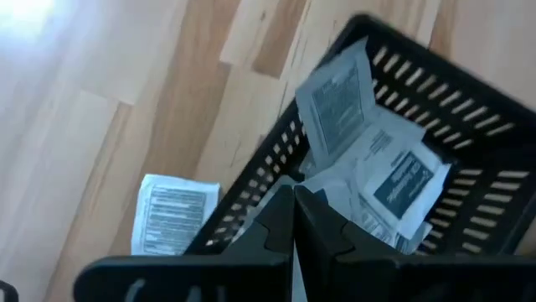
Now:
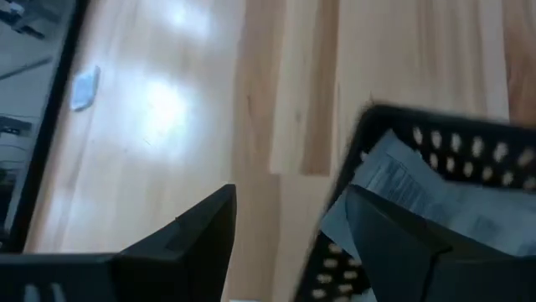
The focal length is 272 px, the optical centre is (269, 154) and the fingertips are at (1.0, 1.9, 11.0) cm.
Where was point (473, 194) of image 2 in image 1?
[385, 115]
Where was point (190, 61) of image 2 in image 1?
out of view
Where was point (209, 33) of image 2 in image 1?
out of view
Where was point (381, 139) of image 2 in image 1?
[356, 43]
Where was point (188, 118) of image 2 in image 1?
out of view
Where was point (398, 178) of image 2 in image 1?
[353, 81]
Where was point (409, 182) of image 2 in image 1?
[356, 88]
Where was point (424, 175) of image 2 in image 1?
[365, 88]
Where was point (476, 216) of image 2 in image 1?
[380, 130]
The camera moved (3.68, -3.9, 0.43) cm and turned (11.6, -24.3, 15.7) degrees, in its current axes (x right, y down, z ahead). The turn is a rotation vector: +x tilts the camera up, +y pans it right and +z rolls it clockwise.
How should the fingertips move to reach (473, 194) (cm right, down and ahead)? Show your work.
In image 1: (385, 115)
Lens distortion: small
Without the rotation = (385, 115) rotated by (-11.6, 24.3, -15.7) degrees = (543, 109)
Disparity in y = 109 - 194 = -85 px
Pixels from centre = 109 - 154 = -45 px
Depth = (focal length · move down - pixels from centre · move ahead) / disparity = (272 · (-3.9) - (-45) · 0.43) / (-85) = (-1060.8 - (-19.35)) / (-85) = -1041.45 / (-85) = 12.3 cm
Right of the camera ≈ 9.4 cm
Down from the camera ≈ 1.8 cm
From the fingertips = (right, down, depth) - fingertips = (9.4, 1.8, 12.3) - (1.0, 1.9, 11.0) = (8.4, -0.1, 1.3) cm
Is that point where the fingertips would close? no
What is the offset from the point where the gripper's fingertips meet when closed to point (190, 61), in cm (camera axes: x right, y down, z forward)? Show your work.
In image 1: out of view, so can't triangulate
Depth ≈ 26.8 cm
Right of the camera = (x - centre x) · depth / focal length = (190 - 269) · 26.8 / 272 = -7.8 cm
Down from the camera = (y - centre y) · depth / focal length = (61 - 154) · 26.8 / 272 = -9.2 cm
From the fingertips = (right, down, depth) - fingertips = (-7.8, -9.2, 26.8) - (1.0, 1.9, 11.0) = (-8.8, -11.1, 15.8) cm
Is that point where the fingertips would close? no
